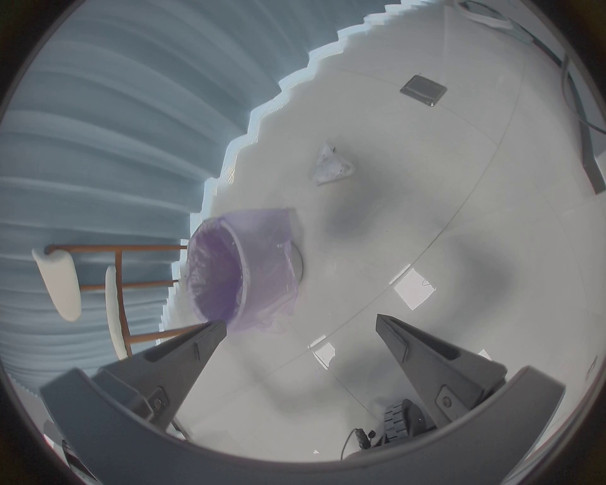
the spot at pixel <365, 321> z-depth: 37.8 centimetres
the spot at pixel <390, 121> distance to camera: 36.5 centimetres
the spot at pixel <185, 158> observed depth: 49.1 centimetres
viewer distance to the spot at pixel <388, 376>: 33.0 centimetres
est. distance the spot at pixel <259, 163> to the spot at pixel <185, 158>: 29.0 centimetres
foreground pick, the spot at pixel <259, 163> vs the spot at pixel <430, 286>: the spot at pixel <430, 286>
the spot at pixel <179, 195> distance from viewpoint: 59.9 centimetres
